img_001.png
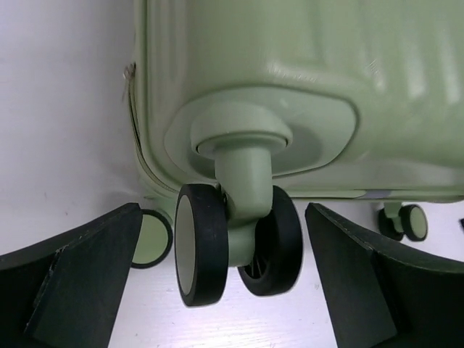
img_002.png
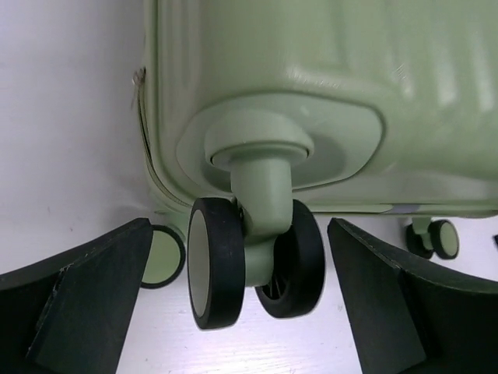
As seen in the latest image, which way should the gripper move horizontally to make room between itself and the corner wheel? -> Right
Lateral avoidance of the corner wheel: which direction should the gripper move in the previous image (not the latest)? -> Right
